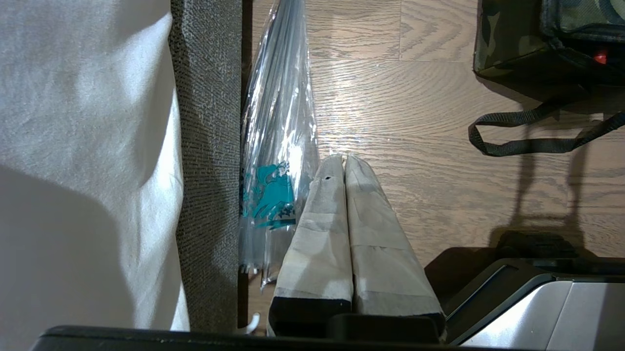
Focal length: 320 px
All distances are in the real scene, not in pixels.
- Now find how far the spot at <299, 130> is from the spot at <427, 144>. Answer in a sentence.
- It comes to 23.3 cm.
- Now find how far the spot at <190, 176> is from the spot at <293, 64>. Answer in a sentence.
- It comes to 32.4 cm.
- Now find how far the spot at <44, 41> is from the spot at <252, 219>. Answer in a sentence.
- It comes to 37.2 cm.
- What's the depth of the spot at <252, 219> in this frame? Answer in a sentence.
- It's 48.9 cm away.
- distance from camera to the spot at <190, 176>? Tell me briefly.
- 28.9 cm from the camera.
